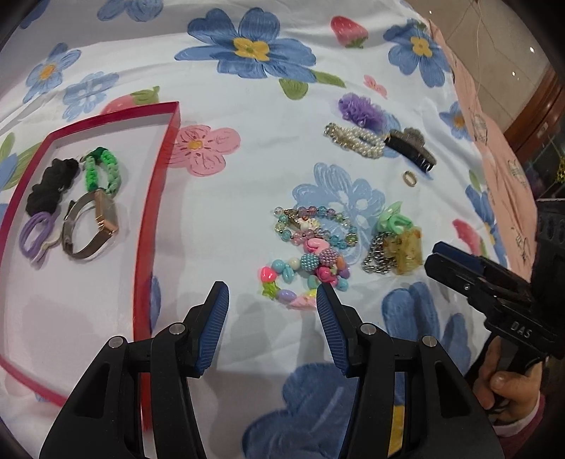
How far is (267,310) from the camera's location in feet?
0.466

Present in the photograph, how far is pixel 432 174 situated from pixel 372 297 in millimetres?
280

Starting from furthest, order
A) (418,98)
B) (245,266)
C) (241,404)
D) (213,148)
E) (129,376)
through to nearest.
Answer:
(418,98), (213,148), (245,266), (241,404), (129,376)

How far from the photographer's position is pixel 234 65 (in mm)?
280

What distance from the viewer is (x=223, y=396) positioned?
0.105 metres

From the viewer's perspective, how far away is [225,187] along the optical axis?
18.4cm

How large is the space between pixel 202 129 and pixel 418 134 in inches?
12.82

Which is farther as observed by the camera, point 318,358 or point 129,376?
point 318,358

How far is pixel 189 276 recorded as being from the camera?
0.143 meters

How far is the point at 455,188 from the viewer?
30.8 centimetres

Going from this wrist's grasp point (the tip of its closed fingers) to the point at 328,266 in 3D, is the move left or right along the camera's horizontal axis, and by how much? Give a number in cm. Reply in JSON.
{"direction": "right", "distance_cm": 4.2}

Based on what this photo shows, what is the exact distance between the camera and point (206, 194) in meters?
0.177

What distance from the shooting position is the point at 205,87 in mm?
240

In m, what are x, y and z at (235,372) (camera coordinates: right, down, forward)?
(-0.023, 0.088, 0.115)

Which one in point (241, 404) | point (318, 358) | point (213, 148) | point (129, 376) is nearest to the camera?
point (129, 376)

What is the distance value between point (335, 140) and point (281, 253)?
0.170 metres

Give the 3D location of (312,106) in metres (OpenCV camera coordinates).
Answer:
(0.059, -0.183, 0.276)

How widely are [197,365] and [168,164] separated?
0.590ft

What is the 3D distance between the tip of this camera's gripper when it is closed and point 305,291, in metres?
0.035

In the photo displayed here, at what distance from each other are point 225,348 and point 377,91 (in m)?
0.572

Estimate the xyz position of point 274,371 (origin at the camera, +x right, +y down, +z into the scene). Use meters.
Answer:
(0.001, 0.088, 0.118)

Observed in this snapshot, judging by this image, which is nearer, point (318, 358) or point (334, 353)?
point (334, 353)

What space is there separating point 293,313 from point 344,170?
163 mm

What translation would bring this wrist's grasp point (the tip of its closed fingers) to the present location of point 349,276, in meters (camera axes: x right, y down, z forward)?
(0.064, 0.002, 0.040)

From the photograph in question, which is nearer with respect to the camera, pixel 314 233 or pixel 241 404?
pixel 241 404

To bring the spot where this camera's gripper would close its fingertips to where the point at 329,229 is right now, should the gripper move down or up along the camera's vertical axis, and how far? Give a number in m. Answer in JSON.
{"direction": "up", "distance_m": 0.037}

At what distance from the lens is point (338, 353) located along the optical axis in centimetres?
7.5
